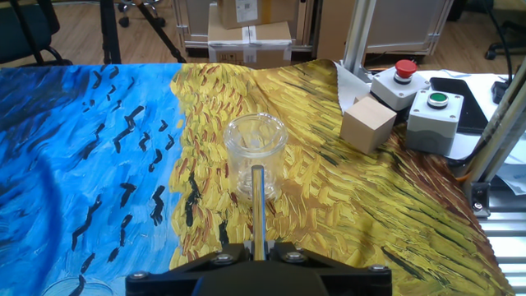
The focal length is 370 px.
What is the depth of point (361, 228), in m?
0.511
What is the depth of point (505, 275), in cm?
47.2
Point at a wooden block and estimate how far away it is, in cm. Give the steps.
Location: (367, 122)
Endpoints: (353, 145), (380, 104)
Span in the image = √((380 − 353)² + (145 − 104)²) = 49 px
True span ≈ 7.9 cm
Distance from the camera = focal length × true span / span in the image = 370 × 7.9 / 49 = 59.7 cm
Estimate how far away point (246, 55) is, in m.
1.727
